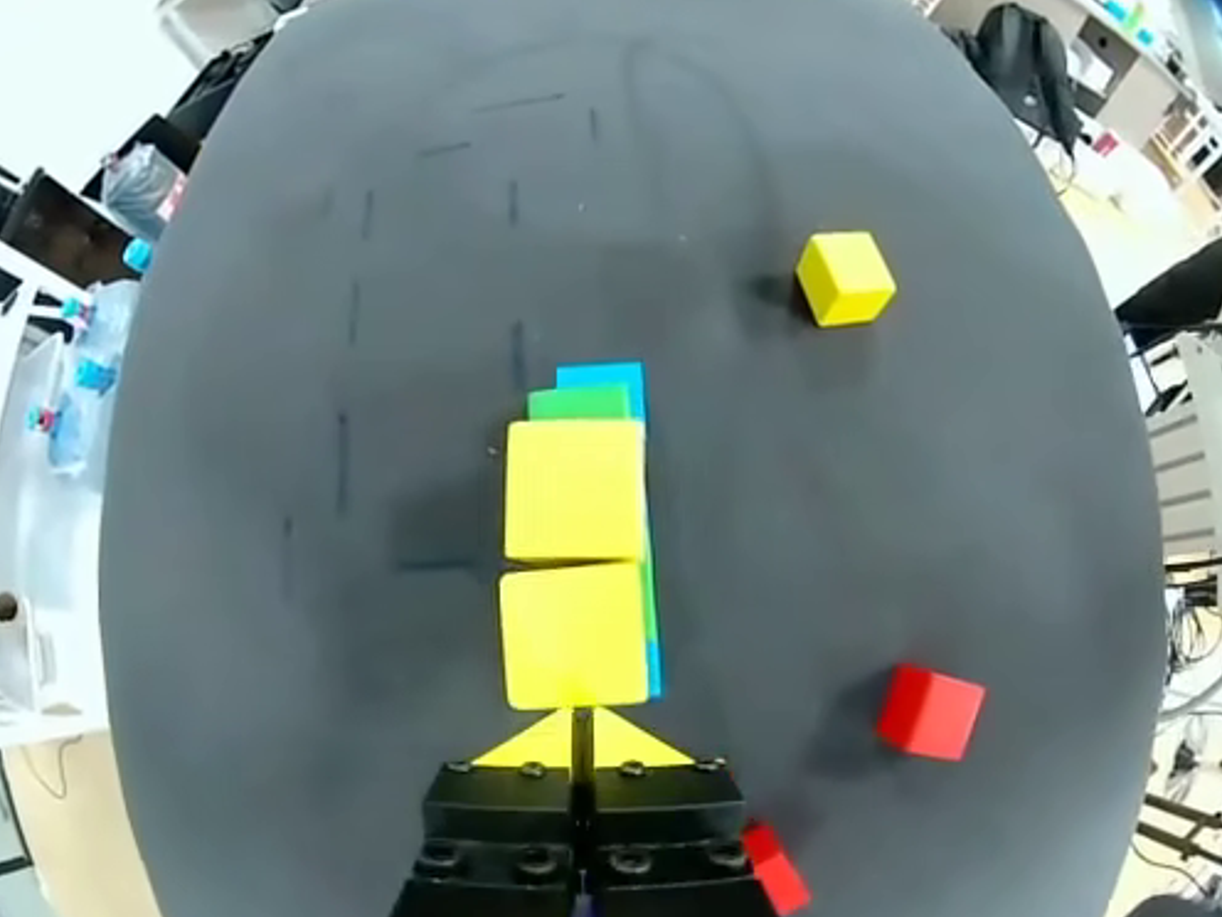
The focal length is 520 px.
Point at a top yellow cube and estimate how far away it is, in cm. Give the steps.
Location: (575, 469)
Opposite edges: (506, 490), (644, 490)
Apparent size = 644 - 506 = 138 px
Actual size ≈ 3.0 cm
Depth = focal length × actual size / apparent size = 520 × 3.0 / 138 = 11.3 cm
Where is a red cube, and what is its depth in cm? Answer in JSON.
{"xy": [932, 708], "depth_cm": 14.9}
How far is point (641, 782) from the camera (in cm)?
8.1
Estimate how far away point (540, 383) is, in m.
0.21
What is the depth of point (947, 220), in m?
0.20
